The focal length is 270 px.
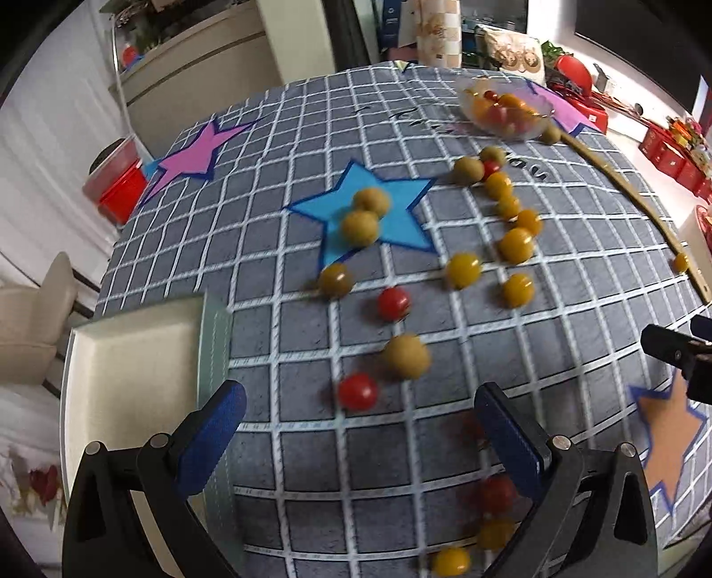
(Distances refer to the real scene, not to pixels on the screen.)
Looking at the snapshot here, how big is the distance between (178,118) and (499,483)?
2.067 meters

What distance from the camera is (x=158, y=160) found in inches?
51.08

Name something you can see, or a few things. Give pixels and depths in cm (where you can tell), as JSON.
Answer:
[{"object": "glass bowl", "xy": [507, 109]}, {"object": "white rectangular tray", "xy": [134, 383], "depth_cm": 16.5}]

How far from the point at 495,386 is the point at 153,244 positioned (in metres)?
0.337

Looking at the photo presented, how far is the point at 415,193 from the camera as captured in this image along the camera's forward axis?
21.2 cm

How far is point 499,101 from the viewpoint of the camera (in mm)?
217

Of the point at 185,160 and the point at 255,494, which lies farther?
the point at 185,160

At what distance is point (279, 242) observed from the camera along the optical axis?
0.208 metres

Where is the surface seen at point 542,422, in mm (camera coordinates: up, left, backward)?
(-70, -108, -124)

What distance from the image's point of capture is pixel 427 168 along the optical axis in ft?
0.739

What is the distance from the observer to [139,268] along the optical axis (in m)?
0.228

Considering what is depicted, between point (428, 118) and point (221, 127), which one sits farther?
point (221, 127)

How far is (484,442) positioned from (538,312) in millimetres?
90

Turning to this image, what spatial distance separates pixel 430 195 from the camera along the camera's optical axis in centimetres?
20.9

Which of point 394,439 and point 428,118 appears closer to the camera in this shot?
point 394,439

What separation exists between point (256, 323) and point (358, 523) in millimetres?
142

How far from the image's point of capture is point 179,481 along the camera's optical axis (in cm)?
5.1

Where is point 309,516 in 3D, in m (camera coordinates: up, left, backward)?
(-0.121, 0.028, -0.119)
